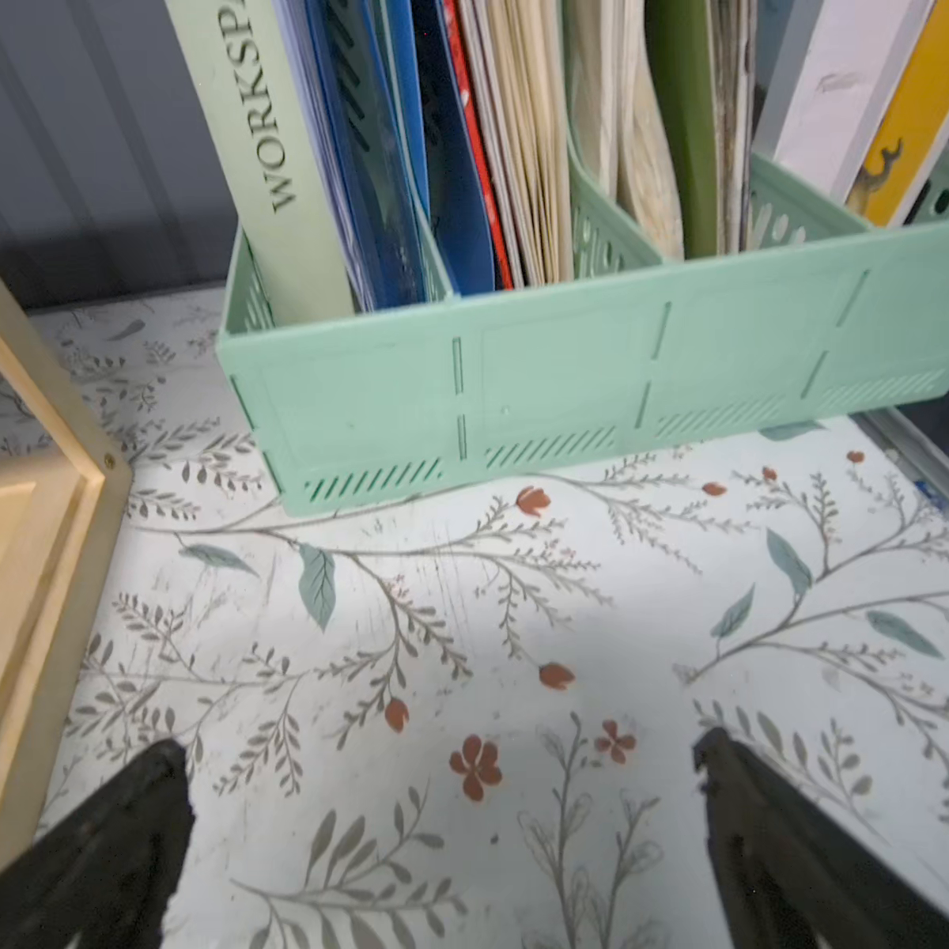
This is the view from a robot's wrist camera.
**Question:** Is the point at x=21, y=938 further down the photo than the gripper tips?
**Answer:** Yes.

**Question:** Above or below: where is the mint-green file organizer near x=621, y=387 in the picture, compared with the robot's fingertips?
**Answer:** Above.

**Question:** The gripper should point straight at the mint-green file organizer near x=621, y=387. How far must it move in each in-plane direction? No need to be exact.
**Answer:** 73 millimeters right, then 11 millimeters up.

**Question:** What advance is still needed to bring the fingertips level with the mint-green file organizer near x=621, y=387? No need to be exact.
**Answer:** About 164 millimeters.

